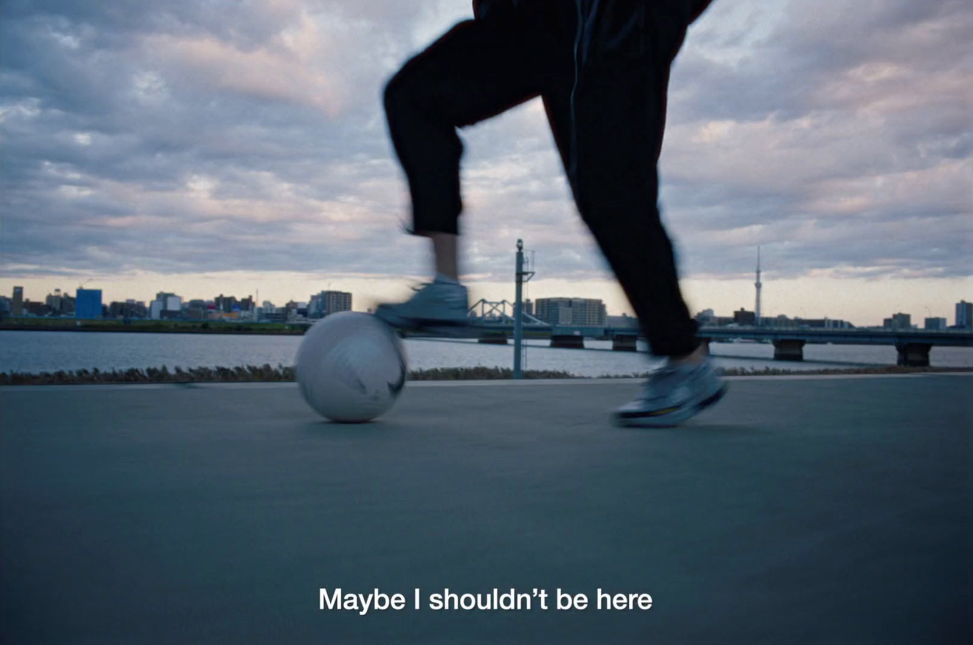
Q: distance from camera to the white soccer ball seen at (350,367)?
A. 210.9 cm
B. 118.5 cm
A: A
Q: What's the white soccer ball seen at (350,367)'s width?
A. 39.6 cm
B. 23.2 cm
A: B
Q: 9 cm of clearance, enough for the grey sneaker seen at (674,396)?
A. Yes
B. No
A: B
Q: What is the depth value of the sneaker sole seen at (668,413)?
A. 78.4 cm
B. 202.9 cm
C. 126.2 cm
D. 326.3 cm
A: B
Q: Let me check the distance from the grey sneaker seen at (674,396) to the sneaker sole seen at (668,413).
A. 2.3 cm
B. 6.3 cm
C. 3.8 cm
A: C
